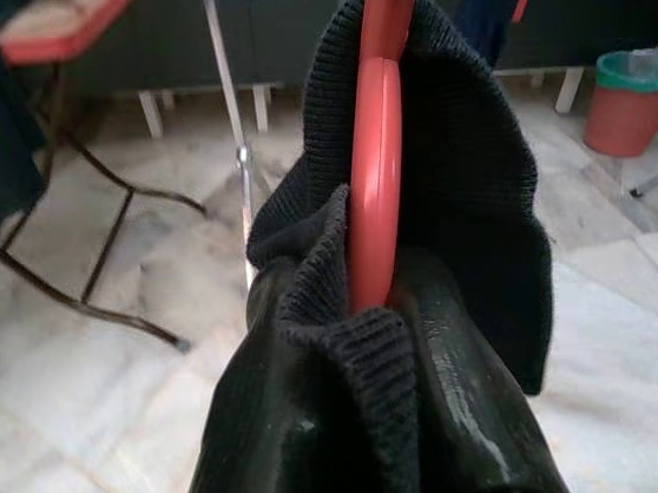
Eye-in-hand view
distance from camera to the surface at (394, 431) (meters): 0.065
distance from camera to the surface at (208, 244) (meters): 1.262
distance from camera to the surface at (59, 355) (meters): 1.000
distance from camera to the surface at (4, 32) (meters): 0.471
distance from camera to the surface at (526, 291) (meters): 0.107
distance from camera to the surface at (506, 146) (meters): 0.089
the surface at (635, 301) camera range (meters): 1.079
